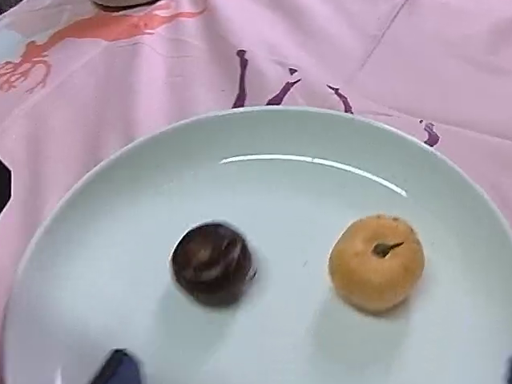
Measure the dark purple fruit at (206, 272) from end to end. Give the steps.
Actual span ≈ 3.9 cm
Edges: (190, 295), (237, 232)
Apparent span = √((237 − 190)² + (295 − 232)²) = 79 px
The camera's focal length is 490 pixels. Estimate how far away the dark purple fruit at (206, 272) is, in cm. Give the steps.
Distance = focal length × actual span ÷ apparent span = 490 × 3.9 ÷ 79 = 24.2 cm
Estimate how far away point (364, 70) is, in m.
0.39
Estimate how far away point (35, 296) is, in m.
0.22
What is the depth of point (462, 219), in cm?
25.6
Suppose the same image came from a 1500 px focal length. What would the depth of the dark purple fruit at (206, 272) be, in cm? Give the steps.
Distance = focal length × actual span ÷ apparent span = 1500 × 3.9 ÷ 79 = 74.1 cm
